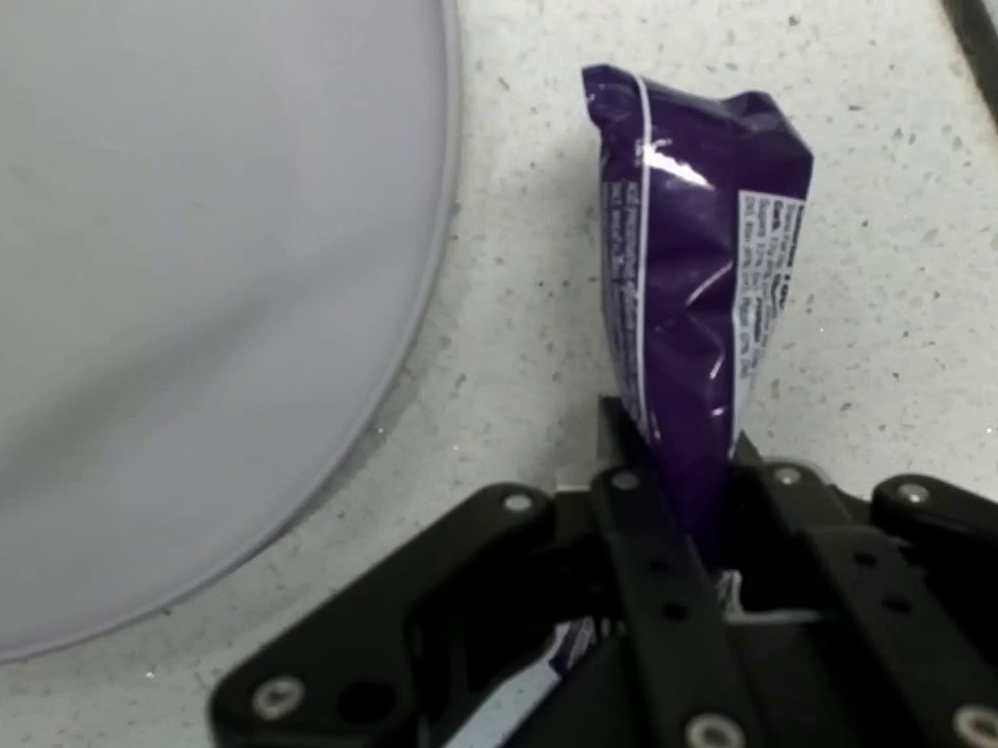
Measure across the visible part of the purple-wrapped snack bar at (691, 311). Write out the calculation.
Physical span ≈ 3.2 cm
Endpoints: (605, 319), (784, 303)
Span in pixels = √((784 - 605)² + (319 - 303)²) = 180 px
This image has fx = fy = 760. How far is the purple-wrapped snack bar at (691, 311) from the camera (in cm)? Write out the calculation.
Depth = focal length × physical span / span in pixels = 760 × 3.2 / 180 = 13.5 cm
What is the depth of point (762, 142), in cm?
12.6
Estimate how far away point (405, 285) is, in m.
0.17
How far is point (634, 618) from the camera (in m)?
0.09
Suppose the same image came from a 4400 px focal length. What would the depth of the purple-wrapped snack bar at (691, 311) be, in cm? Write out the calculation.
Depth = focal length × physical span / span in pixels = 4400 × 3.2 / 180 = 78.2 cm
